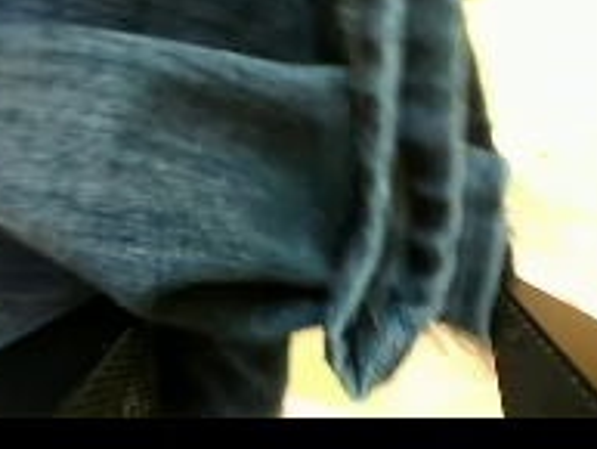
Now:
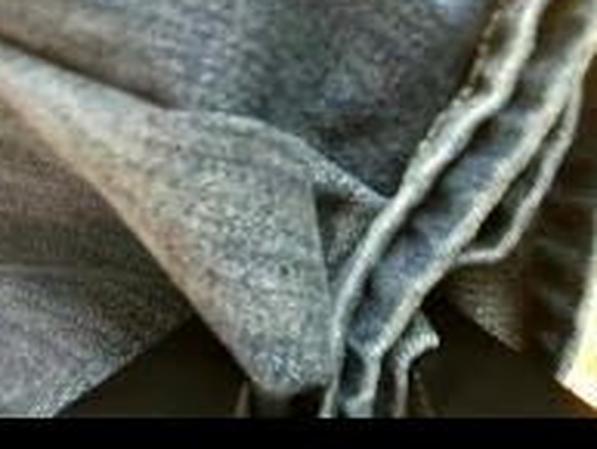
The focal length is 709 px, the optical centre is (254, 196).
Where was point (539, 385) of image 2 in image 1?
on the gripper
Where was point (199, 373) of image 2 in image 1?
on the gripper
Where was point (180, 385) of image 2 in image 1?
on the gripper
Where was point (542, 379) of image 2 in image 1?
on the gripper
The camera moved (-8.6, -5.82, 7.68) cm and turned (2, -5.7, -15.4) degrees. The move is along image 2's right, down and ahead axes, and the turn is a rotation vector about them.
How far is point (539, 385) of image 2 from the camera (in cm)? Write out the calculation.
Match in image 1: it moves with the camera, so can't triangulate
Estimated depth: about 10.3 cm
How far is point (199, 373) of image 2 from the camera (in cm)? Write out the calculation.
Match in image 1: it moves with the camera, so can't triangulate
Estimated depth: about 10.8 cm
